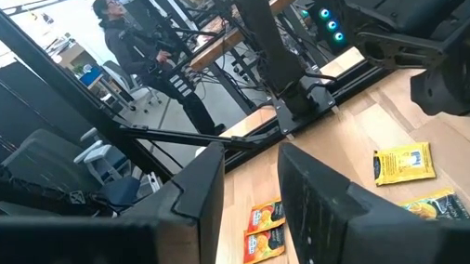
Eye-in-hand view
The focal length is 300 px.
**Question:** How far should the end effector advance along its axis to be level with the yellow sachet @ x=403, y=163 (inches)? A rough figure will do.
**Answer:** Approx. 11 in.

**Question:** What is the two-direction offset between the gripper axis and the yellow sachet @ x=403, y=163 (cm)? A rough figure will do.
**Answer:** Right: 24 cm, down: 16 cm.

